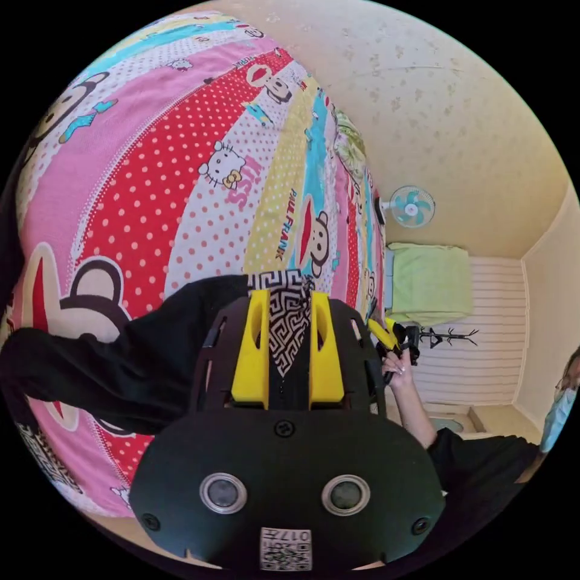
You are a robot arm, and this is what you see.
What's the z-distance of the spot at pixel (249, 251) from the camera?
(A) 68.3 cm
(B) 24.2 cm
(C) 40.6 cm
(B)

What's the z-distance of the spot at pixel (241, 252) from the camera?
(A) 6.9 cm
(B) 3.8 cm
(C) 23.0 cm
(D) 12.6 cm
(C)

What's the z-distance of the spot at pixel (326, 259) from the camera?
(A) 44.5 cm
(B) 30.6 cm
(A)

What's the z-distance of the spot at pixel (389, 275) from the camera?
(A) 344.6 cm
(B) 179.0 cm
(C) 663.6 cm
(B)

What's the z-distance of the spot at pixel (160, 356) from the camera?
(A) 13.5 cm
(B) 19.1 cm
(A)

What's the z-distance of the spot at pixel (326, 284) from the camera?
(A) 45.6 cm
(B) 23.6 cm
(A)

